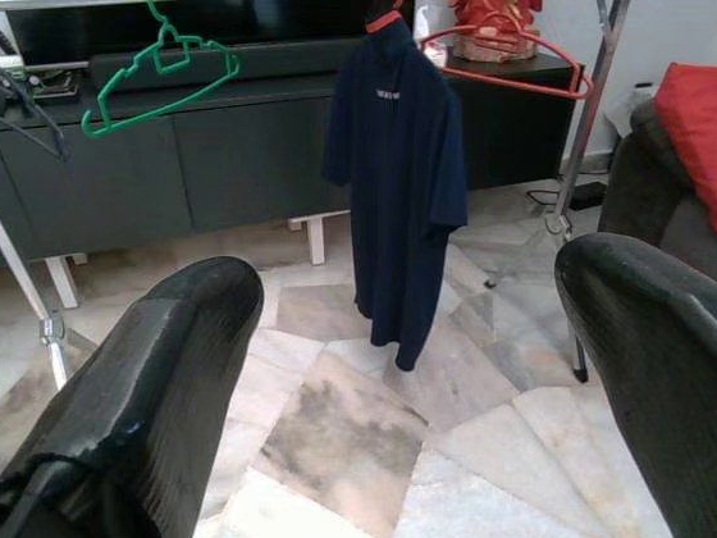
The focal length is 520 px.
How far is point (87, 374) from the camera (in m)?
0.07
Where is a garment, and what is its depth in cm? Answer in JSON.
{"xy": [396, 131], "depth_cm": 89.4}
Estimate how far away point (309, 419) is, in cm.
111.9
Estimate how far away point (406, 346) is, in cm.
107.7
